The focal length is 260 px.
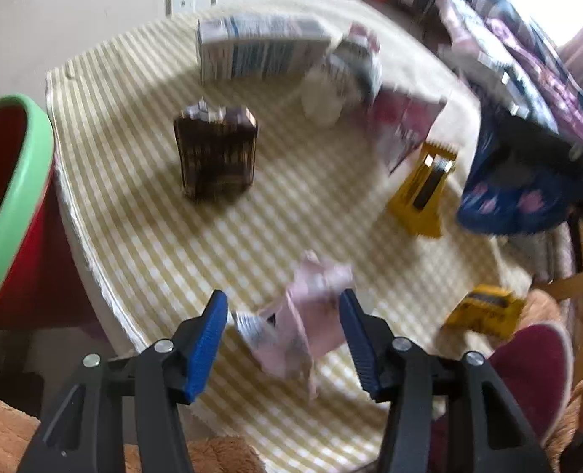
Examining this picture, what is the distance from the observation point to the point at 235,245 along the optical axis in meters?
0.155

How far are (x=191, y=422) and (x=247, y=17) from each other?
0.297 meters

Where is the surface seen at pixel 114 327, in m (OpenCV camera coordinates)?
(-0.105, 0.055, 0.121)

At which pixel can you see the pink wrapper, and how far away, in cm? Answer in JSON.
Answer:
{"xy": [301, 324], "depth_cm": 13.0}

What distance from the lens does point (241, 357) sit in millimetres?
134

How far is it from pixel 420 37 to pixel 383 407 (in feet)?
6.961

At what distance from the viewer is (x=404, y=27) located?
4.203 ft

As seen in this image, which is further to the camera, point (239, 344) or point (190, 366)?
point (239, 344)

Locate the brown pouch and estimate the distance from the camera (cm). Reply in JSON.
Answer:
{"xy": [215, 155], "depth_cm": 14.2}

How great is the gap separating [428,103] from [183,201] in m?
0.195

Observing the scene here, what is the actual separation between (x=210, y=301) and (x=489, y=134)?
0.506 ft

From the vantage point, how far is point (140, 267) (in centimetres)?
13.6

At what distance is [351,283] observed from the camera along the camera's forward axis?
5.85 inches

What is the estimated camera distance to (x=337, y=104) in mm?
177

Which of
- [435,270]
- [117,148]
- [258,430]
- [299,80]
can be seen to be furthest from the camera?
[299,80]

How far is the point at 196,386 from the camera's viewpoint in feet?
0.228

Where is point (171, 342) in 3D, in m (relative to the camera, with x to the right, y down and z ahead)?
(-0.040, 0.036, 0.075)

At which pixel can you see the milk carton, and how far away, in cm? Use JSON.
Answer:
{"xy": [259, 51], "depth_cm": 16.9}

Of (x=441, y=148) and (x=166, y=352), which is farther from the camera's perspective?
(x=441, y=148)

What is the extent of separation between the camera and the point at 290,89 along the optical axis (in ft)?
0.673
